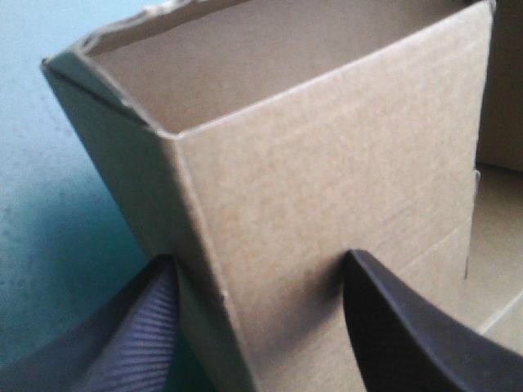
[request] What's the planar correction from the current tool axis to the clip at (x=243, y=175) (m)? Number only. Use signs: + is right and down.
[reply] Clip not found
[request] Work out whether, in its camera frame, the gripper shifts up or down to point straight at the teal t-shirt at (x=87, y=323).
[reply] Teal t-shirt not visible
[request] how do i move the hand so it points straight at the box at (x=310, y=147), left/right and up/down
(in m) Number only. Positive means right and down.
[reply] (0.011, -0.045)
